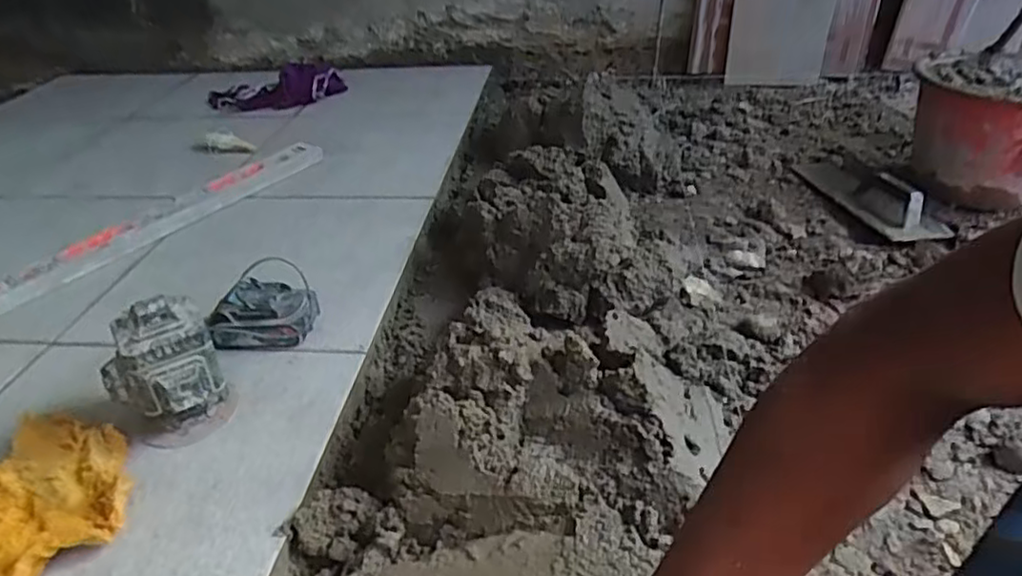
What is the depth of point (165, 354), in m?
0.613
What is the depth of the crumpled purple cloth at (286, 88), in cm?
155.5
